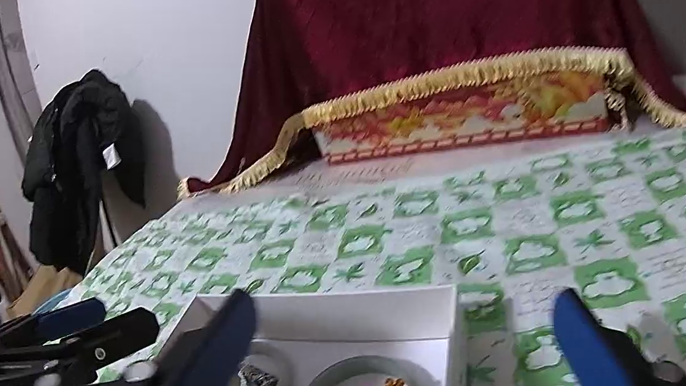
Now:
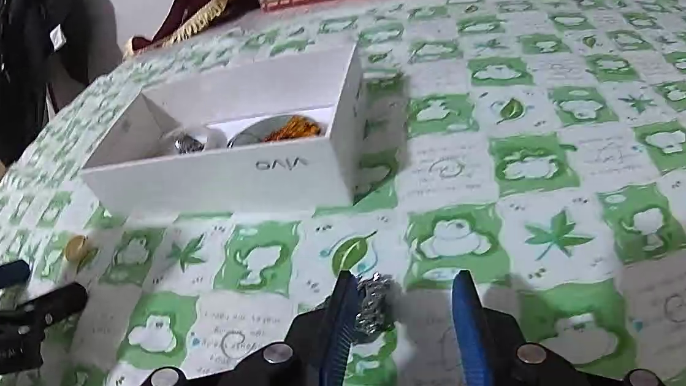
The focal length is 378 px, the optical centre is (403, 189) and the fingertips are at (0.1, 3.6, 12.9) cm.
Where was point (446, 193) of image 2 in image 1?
out of view
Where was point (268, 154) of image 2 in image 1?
out of view
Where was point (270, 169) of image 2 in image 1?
out of view
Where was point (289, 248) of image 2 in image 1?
out of view
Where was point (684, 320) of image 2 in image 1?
out of view
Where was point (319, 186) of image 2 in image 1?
out of view
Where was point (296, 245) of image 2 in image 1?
out of view
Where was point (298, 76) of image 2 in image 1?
[386, 313]
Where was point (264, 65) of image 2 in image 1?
[346, 298]
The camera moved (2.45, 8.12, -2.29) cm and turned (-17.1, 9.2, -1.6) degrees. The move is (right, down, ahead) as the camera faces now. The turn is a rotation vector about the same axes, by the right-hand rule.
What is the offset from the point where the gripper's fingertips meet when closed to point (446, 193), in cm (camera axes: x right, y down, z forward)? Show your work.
Match in image 1: out of view, so can't triangulate
Depth by eye ≈ 18.5 cm
Right of the camera = (x − centre x) × depth / focal length = (446 − 403) × 18.5 / 378 = 2.1 cm
Down from the camera = (y − centre y) × depth / focal length = (193 − 189) × 18.5 / 378 = 0.2 cm
Offset = (right, down, depth) − fingertips = (2.1, 0.2, 18.5) − (0.1, 3.6, 12.9) = (2.0, -3.4, 5.6) cm
Would closing now pinch that exact spot? no
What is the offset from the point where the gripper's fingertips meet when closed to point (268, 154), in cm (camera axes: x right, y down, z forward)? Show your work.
Match in image 1: out of view, so can't triangulate
Depth by eye ≈ 16.6 cm
Right of the camera ≈ -6.3 cm
Down from the camera ≈ -1.6 cm
Offset = (right, down, depth) − fingertips = (-6.3, -1.6, 16.6) − (0.1, 3.6, 12.9) = (-6.4, -5.2, 3.7) cm
Would closing now pinch that exact spot? no
